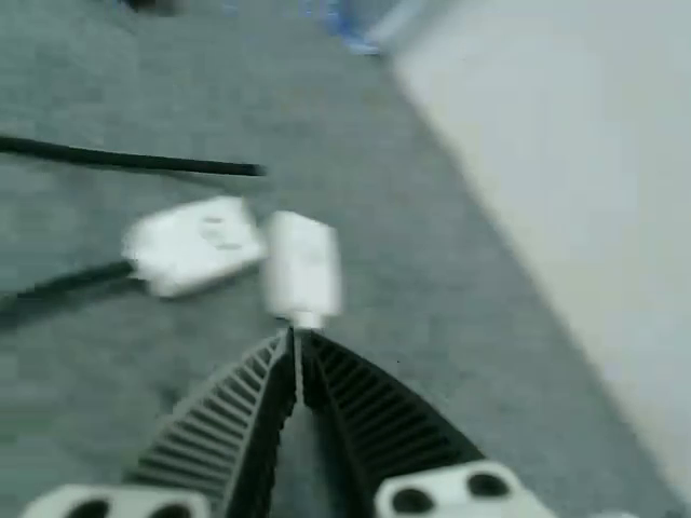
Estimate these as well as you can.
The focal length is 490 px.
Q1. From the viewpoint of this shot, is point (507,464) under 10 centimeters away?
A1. No

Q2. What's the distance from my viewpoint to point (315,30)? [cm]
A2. 36.3 centimeters

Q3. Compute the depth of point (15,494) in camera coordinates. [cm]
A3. 13.3 centimeters

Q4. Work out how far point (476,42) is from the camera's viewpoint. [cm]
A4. 39.8 centimeters

